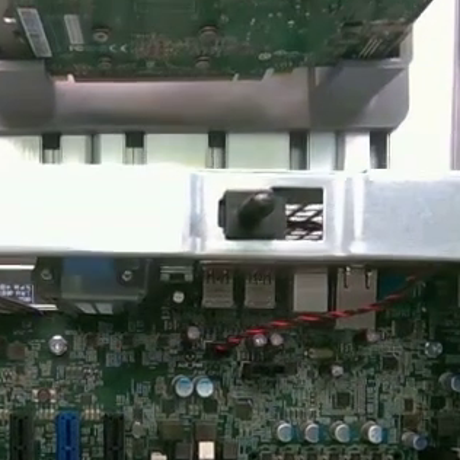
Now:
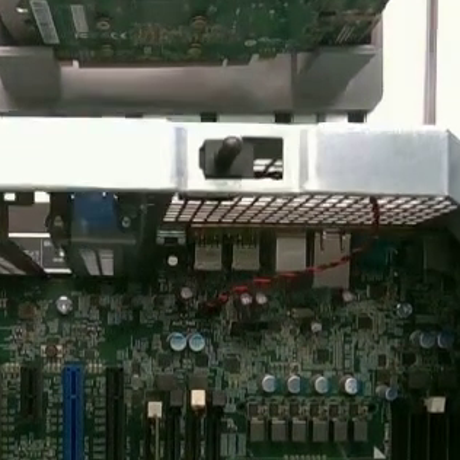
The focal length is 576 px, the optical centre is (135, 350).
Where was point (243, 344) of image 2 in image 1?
[256, 388]
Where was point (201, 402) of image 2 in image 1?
[210, 455]
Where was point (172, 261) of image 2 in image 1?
[178, 297]
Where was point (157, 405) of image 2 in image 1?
[161, 459]
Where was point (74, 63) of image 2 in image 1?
[69, 77]
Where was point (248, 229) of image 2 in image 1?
[263, 265]
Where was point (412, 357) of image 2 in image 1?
[442, 401]
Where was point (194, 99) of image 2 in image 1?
[201, 116]
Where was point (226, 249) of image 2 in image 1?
[237, 285]
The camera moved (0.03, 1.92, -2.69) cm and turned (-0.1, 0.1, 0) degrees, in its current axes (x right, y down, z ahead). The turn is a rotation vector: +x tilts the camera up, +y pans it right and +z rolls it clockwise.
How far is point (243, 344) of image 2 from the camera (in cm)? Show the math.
In image 1: (256, 388)
Lens distortion: small
Corrected for the turn = (256, 388) rotated by (0.1, -0.1, 0) degrees = (255, 387)
Disparity in y = 387 - 344 = 43 px
Pixels from centre = 387 - 350 = 37 px
Depth = (focal length · move down - pixels from centre · move ahead) / disparity = (576 · 1.92 - 37 · (-2.69)) / 43 = (1105.92 - (-99.53)) / 43 = 1205.45 / 43 = 28.0 cm
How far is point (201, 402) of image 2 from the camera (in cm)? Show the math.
In image 1: (210, 455)
Lens distortion: small
Corrected for the turn = (210, 455) rotated by (0.1, -0.1, 0) degrees = (209, 454)
Disparity in y = 454 - 402 = 52 px
Pixels from centre = 454 - 350 = 104 px
Depth = (focal length · move down - pixels from centre · move ahead) / disparity = (576 · 1.92 - 104 · (-2.69)) / 52 = (1105.92 - (-279.76)) / 52 = 1385.68 / 52 = 26.6 cm
